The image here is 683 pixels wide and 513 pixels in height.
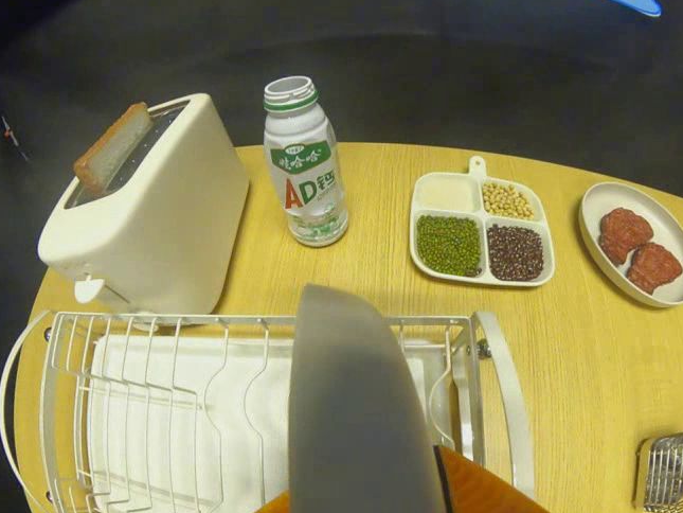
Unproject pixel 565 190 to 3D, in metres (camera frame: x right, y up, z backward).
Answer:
(0.311, 0.125, -0.418)

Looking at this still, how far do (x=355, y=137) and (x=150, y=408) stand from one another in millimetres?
485

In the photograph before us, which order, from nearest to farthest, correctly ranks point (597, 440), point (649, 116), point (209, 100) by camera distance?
point (597, 440)
point (209, 100)
point (649, 116)

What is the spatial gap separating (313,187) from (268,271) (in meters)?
0.124

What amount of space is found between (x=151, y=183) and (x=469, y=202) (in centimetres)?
32.8

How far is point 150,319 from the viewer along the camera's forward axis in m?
0.269

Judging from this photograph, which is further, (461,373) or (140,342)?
(140,342)

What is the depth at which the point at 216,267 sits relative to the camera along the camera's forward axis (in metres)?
0.335

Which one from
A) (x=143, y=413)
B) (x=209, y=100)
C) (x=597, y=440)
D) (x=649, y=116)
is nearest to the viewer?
(x=597, y=440)

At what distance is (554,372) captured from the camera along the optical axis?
26.5cm

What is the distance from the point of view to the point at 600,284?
0.319m

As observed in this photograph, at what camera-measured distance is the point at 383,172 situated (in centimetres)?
44.8

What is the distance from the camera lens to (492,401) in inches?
10.11

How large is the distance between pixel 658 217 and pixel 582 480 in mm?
430

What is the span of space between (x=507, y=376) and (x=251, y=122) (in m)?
0.519

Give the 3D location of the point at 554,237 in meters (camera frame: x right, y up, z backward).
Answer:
(0.253, 0.036, -0.365)

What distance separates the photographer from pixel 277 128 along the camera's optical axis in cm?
24.7

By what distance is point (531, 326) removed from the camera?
298 millimetres

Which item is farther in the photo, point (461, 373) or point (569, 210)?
point (569, 210)

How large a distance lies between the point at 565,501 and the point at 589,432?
0.266ft

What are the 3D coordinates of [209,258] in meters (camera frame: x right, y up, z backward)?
(-0.129, 0.003, -0.321)

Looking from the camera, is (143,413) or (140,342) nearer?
(143,413)

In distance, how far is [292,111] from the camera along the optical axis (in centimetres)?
23.5
